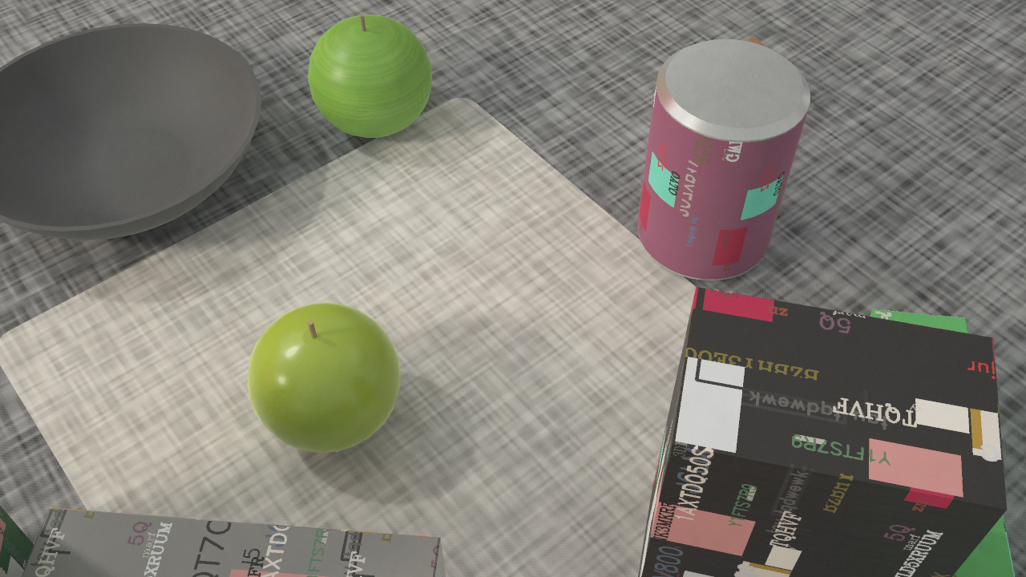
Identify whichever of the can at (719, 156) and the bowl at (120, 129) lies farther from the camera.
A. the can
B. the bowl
B.
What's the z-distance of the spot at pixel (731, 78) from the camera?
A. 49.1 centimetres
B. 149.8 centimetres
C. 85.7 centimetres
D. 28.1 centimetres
A.
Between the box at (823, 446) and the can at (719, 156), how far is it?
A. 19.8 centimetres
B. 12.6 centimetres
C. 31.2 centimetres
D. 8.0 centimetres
A.
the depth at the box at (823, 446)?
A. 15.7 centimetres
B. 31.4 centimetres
B.
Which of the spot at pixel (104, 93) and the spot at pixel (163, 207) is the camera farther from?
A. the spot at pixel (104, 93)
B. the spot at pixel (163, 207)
A.
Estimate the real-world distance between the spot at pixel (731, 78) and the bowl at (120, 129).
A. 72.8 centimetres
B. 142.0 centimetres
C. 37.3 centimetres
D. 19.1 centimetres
C.
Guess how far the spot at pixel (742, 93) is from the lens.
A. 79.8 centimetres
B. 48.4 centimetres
B.
